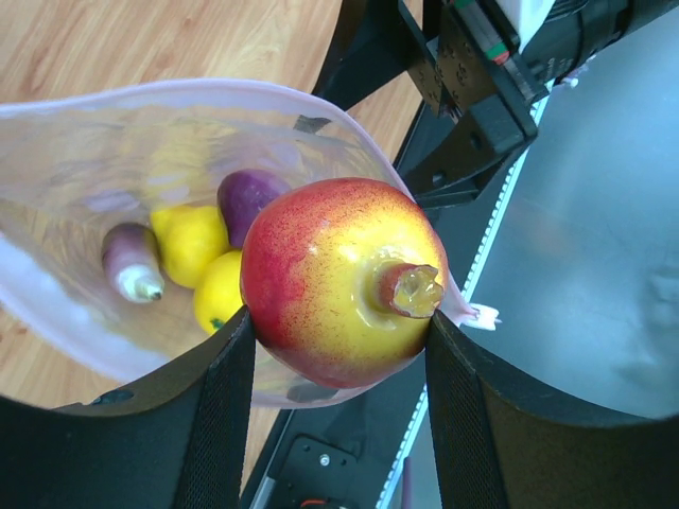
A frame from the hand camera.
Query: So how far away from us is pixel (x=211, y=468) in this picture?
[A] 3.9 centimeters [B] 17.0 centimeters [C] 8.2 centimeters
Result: [C]
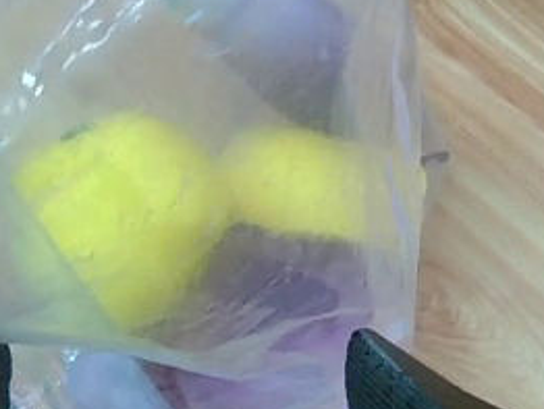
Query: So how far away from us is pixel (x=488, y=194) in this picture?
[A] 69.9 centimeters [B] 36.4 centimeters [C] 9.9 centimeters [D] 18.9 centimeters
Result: [B]
